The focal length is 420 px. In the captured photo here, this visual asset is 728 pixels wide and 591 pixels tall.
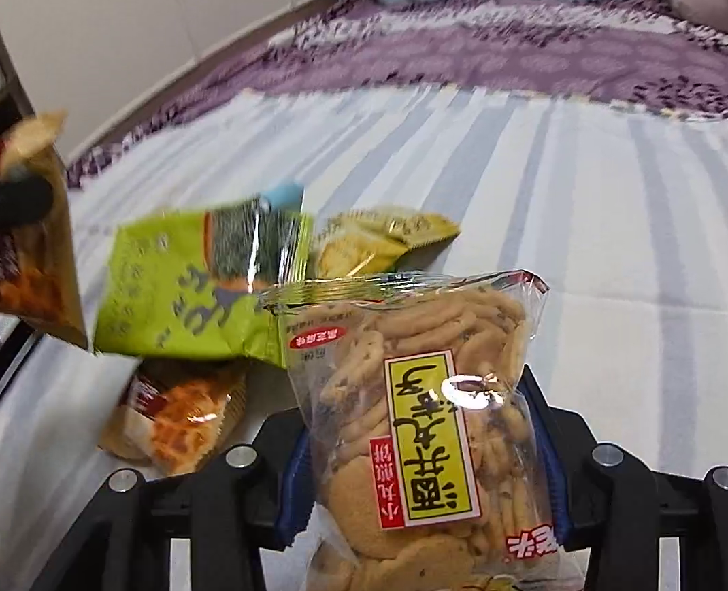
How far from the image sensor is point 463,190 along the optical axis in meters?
0.30

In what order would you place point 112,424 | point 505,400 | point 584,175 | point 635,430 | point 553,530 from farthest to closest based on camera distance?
point 584,175 → point 112,424 → point 635,430 → point 505,400 → point 553,530

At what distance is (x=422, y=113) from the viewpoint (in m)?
0.44

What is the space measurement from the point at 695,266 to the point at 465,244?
150mm

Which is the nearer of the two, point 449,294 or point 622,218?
point 449,294

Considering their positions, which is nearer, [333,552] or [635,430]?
[333,552]

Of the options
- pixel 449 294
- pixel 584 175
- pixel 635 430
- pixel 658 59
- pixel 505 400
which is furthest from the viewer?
pixel 658 59

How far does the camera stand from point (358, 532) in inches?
2.89

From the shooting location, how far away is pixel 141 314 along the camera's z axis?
0.647 ft

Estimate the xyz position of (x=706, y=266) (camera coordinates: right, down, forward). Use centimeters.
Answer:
(20.5, -1.4, 19.0)

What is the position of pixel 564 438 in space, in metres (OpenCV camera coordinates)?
(0.041, 0.031, 0.077)

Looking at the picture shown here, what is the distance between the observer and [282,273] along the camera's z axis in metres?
0.20

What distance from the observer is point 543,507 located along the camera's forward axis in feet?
0.23

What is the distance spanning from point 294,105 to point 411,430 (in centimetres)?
71.7

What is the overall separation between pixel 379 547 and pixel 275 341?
0.12 metres

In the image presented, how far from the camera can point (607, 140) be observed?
319mm

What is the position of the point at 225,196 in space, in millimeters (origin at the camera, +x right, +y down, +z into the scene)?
(-140, -95, 395)

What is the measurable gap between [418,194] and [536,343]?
16.1 cm

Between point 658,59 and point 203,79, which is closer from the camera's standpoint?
point 658,59

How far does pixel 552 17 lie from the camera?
0.84m

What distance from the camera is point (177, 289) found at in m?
0.20

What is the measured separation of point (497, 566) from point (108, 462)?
0.788 ft

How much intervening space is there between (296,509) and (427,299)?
59 millimetres
